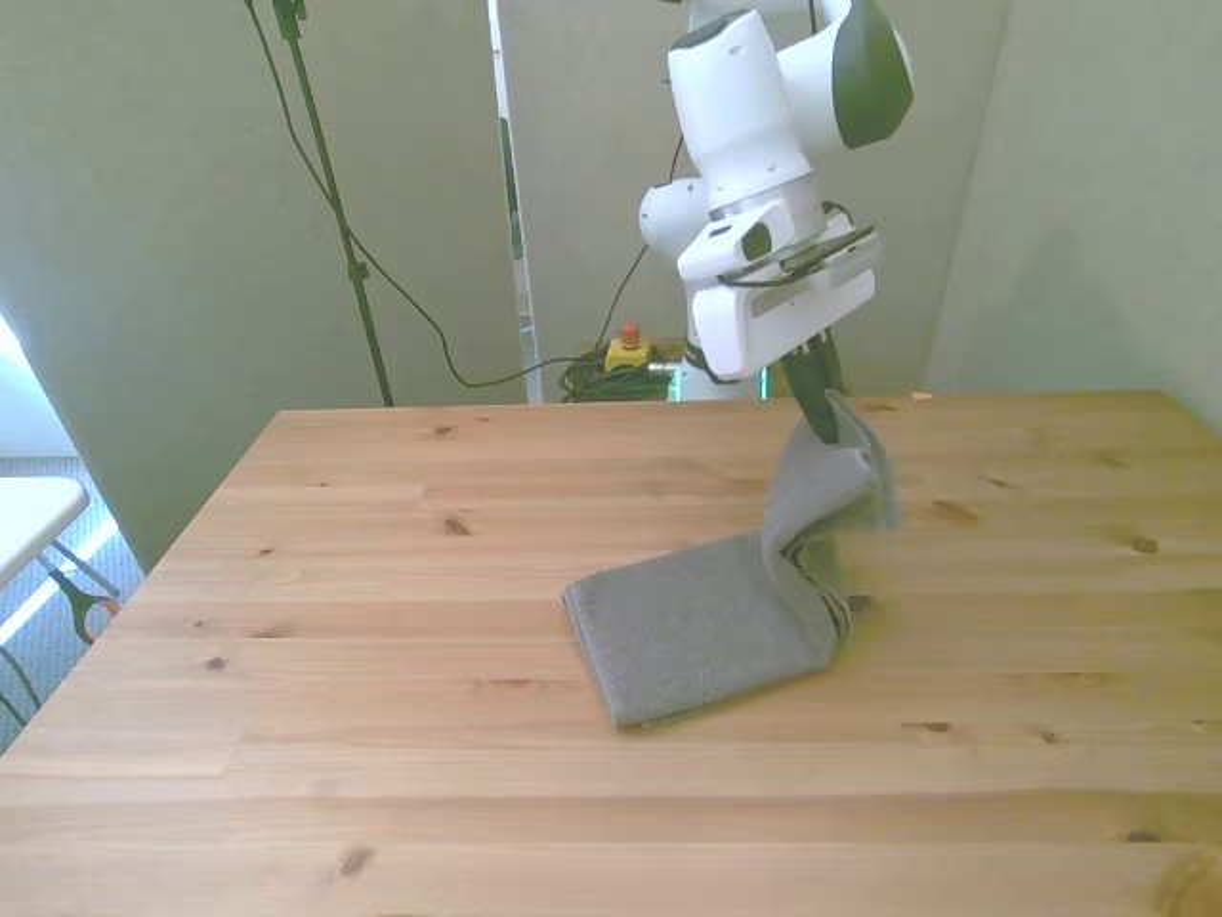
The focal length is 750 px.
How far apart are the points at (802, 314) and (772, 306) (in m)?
0.035
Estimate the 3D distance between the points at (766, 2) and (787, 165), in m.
0.279
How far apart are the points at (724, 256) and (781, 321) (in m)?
0.079
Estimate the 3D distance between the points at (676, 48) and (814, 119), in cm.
12.8
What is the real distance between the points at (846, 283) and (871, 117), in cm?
13.1
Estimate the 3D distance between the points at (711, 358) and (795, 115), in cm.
19.2
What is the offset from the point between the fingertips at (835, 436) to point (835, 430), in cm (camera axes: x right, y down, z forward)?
-0.5, -0.4, -1.7
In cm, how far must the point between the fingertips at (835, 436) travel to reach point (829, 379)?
5.5
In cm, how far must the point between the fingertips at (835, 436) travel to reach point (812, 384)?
6.2
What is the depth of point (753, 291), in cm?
57.3
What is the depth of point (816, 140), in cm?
62.0
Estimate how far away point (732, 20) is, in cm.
54.4
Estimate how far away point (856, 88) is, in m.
0.585
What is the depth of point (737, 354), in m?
0.569
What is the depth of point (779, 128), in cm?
55.7
